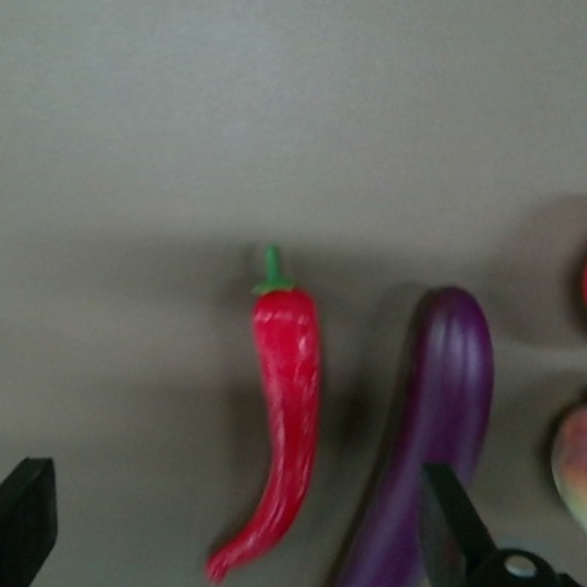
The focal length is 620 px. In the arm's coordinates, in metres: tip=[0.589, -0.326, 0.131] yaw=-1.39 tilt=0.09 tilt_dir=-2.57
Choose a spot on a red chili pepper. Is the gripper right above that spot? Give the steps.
Red chili pepper: at (284, 321)
Where the gripper would land: (247, 320)
Error right in the image ≈ 0.017 m
Error up in the image ≈ 0.006 m
Image right, in the arm's axes = (cos(yaw), sin(yaw)) = (cos(-1.39), sin(-1.39)) = (0.180, -0.984)
Image up, in the arm's axes = (-sin(yaw), cos(yaw)) = (0.984, 0.180)
Move = error right × image right + error up × image up = 0.017 × (0.180, -0.984) + 0.006 × (0.984, 0.180) = (0.009, -0.016) m
New position = tip + move = (0.589, -0.326) + (0.009, -0.016) = (0.598, -0.342) m
Distance to move = √(0.009² + (-0.016)²) = 0.018 m
Lined up (within 0.02 m)? 0.018 < 0.02, so yes
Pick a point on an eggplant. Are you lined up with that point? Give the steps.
Eggplant: at (443, 402)
Where the gripper would land: (247, 320)
Error right in the image ≈ 0.086 m
Error up in the image ≈ -0.028 m
Image right, in the arm's axes = (cos(yaw), sin(yaw)) = (cos(-1.39), sin(-1.39)) = (0.180, -0.984)
Image up, in the arm's axes = (-sin(yaw), cos(yaw)) = (0.984, 0.180)
Move = error right × image right + error up × image up = 0.086 × (0.180, -0.984) + (-0.028) × (0.984, 0.180) = (-0.012, -0.090) m
New position = tip + move = (0.589, -0.326) + (-0.012, -0.090) = (0.577, -0.416) m
Distance to move = √((-0.012)² + (-0.090)²) = 0.091 m
Lined up (within 0.02 m)? 0.091 ≥ 0.02, so no
